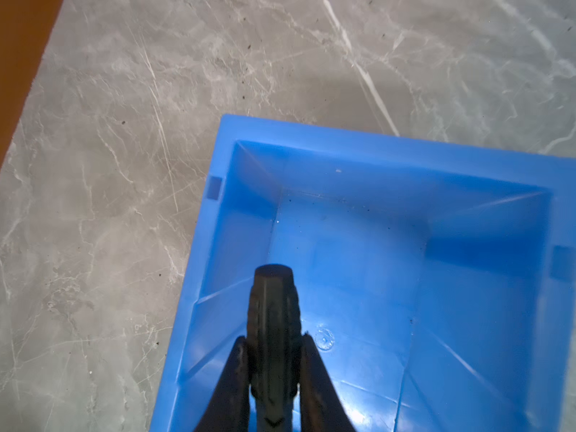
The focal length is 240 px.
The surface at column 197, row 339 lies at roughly 0.122 m from the camera.
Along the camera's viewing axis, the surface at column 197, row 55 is 0.259 m out.
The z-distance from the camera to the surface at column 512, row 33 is 0.206 m.
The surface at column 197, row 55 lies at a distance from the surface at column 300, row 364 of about 0.296 m.
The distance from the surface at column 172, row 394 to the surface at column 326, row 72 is 0.255 m.
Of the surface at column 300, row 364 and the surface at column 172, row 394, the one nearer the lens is the surface at column 300, row 364.
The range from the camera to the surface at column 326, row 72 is 0.231 m.
